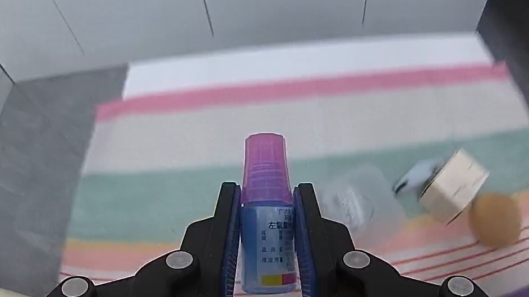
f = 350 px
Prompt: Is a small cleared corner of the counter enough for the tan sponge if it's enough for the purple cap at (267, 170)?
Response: no

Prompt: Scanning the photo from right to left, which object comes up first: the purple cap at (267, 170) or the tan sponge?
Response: the tan sponge

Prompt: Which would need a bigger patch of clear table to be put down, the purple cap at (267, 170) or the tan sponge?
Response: the tan sponge

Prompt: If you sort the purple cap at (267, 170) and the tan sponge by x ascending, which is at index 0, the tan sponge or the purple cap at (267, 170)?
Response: the purple cap

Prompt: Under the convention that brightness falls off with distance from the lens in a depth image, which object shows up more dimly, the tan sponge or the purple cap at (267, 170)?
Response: the tan sponge

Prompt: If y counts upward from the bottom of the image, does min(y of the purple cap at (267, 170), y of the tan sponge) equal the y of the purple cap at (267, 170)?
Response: no

